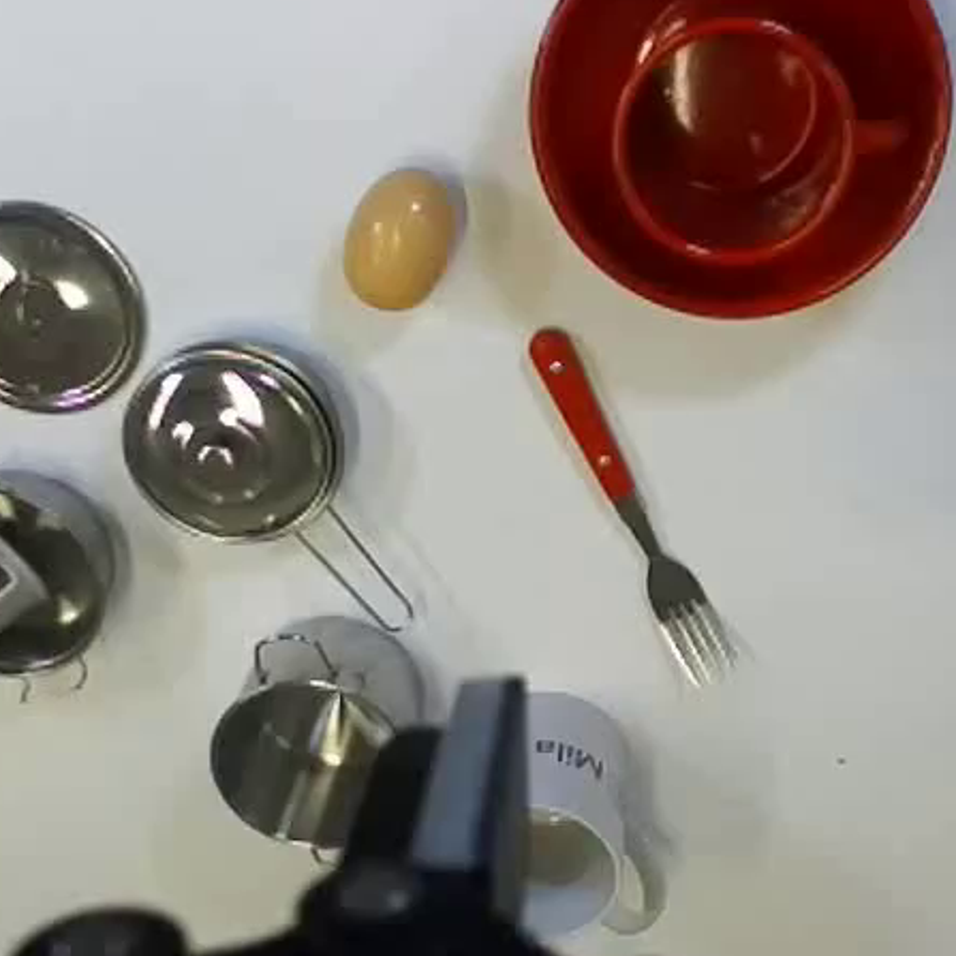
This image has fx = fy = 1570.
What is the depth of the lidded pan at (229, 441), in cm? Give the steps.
Actual size ≈ 7.6 cm
Edges: (257, 539), (328, 395)
Size in the image = √((328 - 257)² + (539 - 395)²) = 161 px
Depth = focal length × actual size / size in the image = 1570 × 7.6 / 161 = 74.1 cm
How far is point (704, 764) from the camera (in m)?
0.803
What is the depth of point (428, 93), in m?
0.653
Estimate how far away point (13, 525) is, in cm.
71.7
